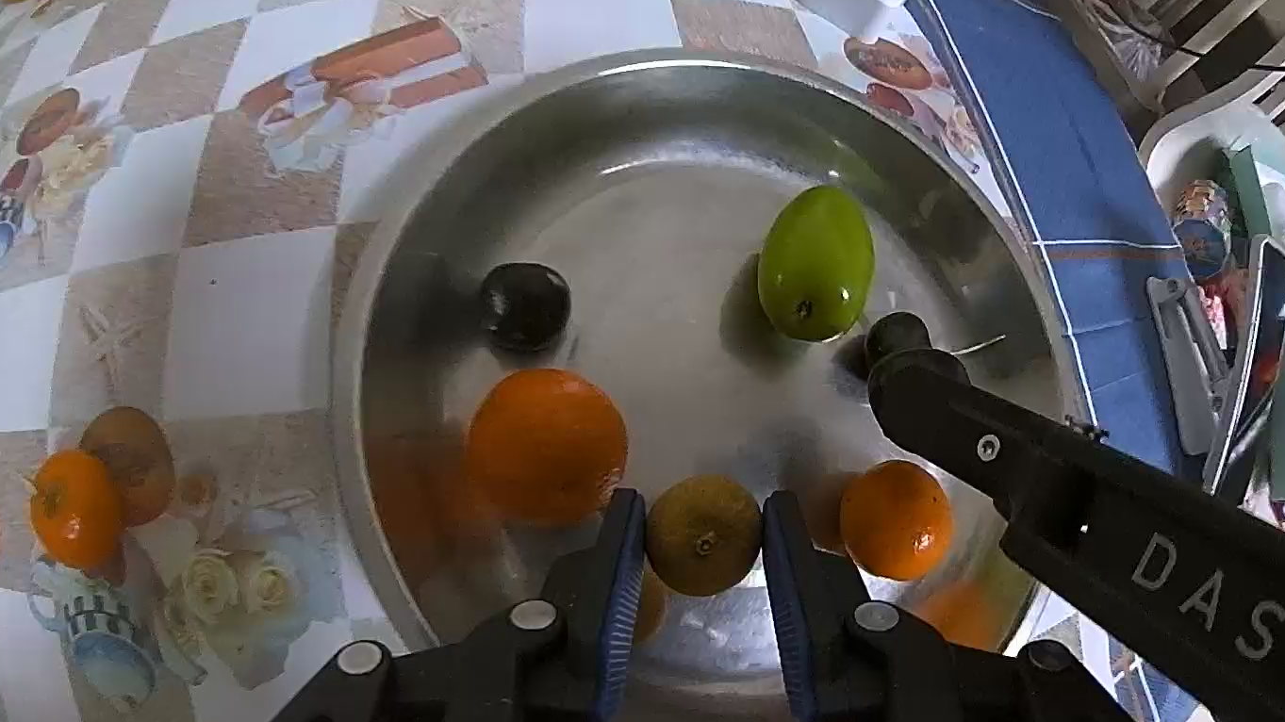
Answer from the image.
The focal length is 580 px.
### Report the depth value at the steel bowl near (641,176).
Maybe 0.196 m.

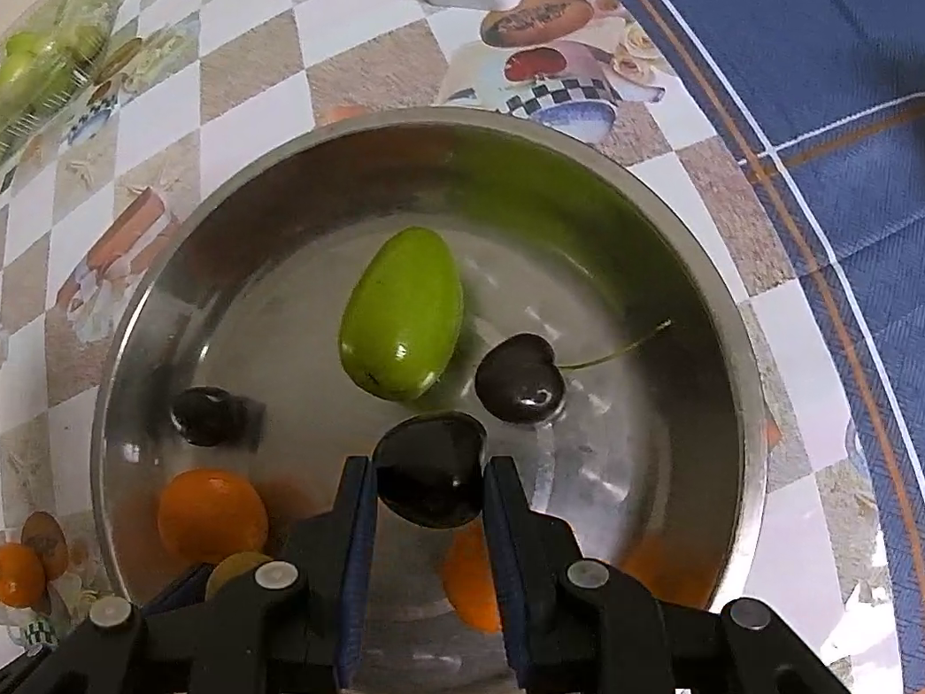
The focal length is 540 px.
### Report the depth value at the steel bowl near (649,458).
Maybe 0.155 m.

